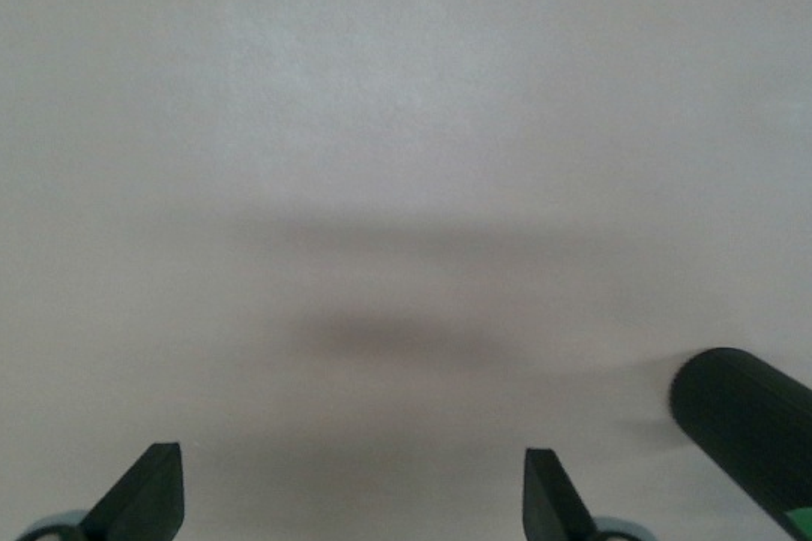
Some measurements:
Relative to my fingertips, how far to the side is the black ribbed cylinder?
Right: 11.2 inches
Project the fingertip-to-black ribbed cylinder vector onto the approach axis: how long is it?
Approx. 8.3 inches
